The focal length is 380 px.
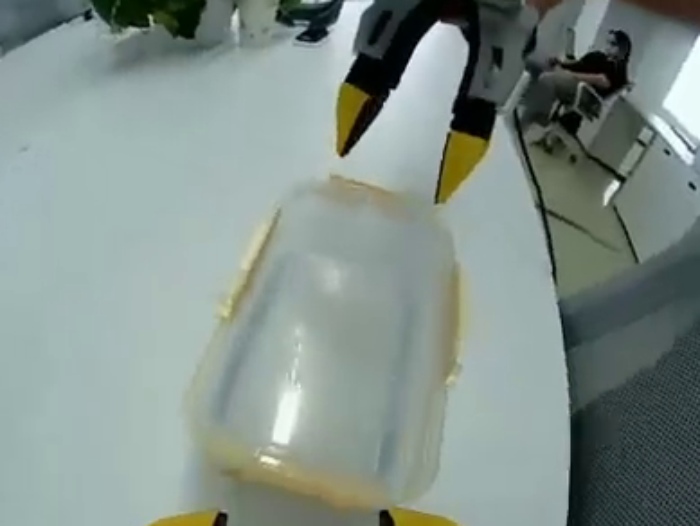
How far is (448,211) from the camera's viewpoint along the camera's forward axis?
0.37m

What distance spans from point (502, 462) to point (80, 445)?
10.65 inches

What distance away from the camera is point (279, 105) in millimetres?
445

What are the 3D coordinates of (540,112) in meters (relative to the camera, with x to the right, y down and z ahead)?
(1.416, -1.174, 2.441)

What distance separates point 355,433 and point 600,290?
0.27 meters

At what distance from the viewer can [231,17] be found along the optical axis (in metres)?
0.55

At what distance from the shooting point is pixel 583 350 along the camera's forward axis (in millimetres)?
308

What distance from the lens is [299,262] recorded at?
284 mm

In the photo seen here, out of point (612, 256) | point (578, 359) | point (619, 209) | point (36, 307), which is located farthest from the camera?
point (619, 209)

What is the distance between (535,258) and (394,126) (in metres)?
0.23

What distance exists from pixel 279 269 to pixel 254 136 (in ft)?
0.62

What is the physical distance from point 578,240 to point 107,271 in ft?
7.25

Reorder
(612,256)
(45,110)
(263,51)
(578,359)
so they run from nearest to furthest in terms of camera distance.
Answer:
(578,359)
(45,110)
(263,51)
(612,256)

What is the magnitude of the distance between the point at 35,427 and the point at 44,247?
15.6 centimetres

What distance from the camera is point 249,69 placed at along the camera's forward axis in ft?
1.69

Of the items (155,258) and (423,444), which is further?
(155,258)

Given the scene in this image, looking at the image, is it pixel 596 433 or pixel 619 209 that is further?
pixel 619 209

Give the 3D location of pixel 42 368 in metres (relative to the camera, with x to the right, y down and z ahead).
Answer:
(-0.201, 0.059, 0.182)

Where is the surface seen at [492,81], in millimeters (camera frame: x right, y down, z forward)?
(82, -107, 192)

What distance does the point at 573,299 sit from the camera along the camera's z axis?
0.33 m

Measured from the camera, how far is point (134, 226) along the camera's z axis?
0.28 metres

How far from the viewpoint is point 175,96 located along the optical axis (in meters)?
0.43
